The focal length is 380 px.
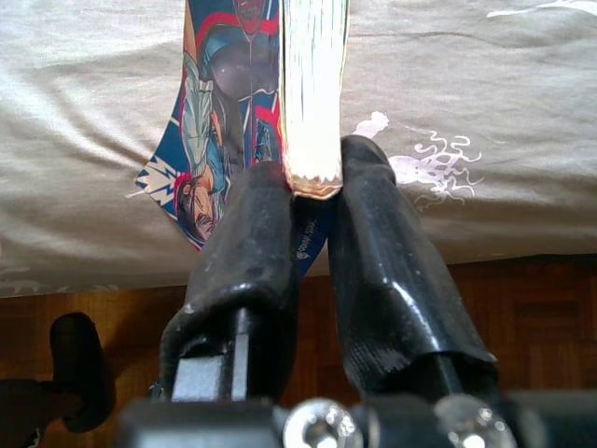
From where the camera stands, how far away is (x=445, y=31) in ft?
0.95

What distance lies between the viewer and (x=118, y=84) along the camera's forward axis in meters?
0.28

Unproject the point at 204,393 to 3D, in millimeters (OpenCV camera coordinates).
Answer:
(-16, 30, 66)

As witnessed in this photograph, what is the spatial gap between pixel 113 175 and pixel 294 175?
0.825ft

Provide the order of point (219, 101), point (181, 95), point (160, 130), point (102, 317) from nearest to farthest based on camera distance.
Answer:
1. point (219, 101)
2. point (181, 95)
3. point (160, 130)
4. point (102, 317)

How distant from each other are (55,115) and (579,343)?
1.07 meters

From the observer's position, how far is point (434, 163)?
0.29 metres

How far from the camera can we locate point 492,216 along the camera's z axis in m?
0.30

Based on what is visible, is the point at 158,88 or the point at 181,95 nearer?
the point at 181,95

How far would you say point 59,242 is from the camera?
30.1cm

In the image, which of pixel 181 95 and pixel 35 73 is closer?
pixel 181 95

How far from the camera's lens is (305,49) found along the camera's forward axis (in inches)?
3.02

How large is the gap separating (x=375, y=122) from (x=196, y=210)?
0.492ft

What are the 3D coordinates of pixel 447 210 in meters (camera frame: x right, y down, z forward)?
(0.122, -0.009, 0.296)

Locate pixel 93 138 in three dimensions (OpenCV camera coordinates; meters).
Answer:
(-0.151, -0.062, 0.281)

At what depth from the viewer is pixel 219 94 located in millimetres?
180

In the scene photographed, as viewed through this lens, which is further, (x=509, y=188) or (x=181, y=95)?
(x=509, y=188)

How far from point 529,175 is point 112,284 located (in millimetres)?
356

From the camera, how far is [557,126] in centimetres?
28.5

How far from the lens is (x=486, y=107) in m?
0.29

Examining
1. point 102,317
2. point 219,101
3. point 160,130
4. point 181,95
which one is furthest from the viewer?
point 102,317

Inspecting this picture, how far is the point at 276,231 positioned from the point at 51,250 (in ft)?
1.02
